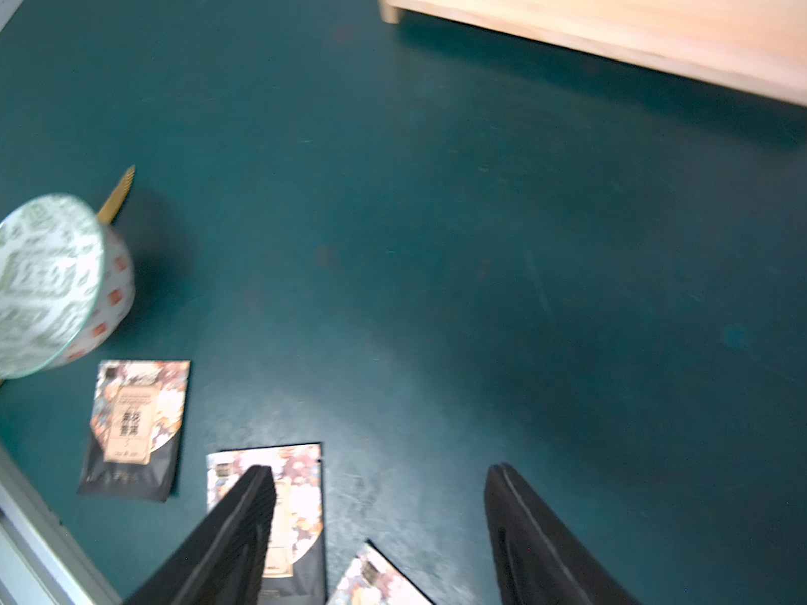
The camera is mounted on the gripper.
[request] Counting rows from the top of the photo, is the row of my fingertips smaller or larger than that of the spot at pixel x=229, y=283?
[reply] Larger.
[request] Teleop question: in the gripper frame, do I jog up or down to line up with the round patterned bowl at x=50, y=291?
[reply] Down.
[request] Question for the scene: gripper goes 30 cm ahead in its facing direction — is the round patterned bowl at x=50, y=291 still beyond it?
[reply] No.
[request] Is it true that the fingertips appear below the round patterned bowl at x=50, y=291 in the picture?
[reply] Yes.
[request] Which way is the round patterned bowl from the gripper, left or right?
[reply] Left.
